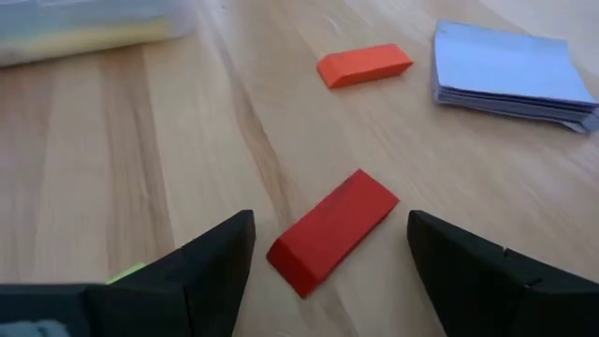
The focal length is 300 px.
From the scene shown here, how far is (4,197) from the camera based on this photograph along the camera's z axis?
0.389 feet

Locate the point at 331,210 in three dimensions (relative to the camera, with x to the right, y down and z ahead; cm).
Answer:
(1.2, 1.4, 11.1)

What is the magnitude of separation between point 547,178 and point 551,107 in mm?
38

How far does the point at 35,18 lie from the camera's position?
0.151m

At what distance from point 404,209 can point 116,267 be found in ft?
0.350

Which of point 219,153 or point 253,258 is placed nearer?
point 253,258

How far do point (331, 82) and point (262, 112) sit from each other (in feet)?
0.132

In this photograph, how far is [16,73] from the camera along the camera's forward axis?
0.538 feet

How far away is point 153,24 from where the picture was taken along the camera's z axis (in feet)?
0.564

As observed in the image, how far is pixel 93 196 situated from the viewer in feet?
0.392

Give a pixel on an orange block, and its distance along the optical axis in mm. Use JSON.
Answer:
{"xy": [364, 65], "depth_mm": 163}

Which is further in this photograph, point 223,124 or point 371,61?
point 371,61

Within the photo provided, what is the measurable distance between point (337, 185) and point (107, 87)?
131 mm

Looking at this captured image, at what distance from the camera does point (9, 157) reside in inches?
5.12

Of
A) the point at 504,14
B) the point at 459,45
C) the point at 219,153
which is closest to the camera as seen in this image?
the point at 219,153

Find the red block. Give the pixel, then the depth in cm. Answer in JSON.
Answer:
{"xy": [333, 229], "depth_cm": 10.6}

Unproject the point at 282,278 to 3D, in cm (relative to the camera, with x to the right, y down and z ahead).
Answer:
(-0.6, 3.6, 10.2)

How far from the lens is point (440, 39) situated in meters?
0.183

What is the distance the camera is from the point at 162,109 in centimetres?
14.9
